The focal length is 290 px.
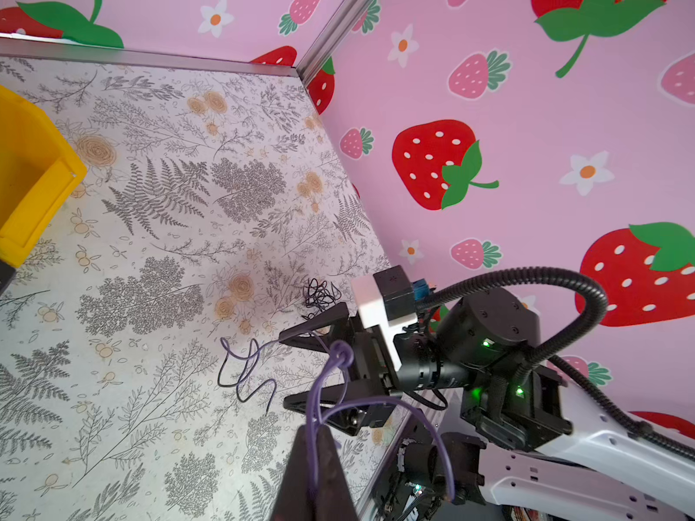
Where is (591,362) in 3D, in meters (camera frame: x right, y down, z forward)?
(0.469, 0.187, 0.620)

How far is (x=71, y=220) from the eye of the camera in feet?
0.957

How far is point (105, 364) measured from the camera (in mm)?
277

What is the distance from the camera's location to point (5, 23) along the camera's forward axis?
0.992ft

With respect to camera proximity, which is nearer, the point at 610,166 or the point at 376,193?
the point at 610,166

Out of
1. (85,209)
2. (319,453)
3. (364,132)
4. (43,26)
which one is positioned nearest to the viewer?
(319,453)

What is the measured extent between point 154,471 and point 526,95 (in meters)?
0.729

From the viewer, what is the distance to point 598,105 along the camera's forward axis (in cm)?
49.5

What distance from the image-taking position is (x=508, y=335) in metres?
0.257

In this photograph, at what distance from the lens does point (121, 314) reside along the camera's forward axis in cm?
30.1

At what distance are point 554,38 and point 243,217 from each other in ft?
1.773

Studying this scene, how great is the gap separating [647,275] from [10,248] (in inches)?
32.77

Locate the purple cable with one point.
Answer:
(245,365)

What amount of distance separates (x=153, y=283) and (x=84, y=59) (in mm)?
296

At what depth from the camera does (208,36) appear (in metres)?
0.488

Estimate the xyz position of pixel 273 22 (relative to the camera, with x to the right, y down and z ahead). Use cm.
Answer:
(-14.2, -41.4, 54.9)

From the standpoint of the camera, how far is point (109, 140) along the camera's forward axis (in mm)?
345

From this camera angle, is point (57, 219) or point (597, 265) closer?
point (57, 219)
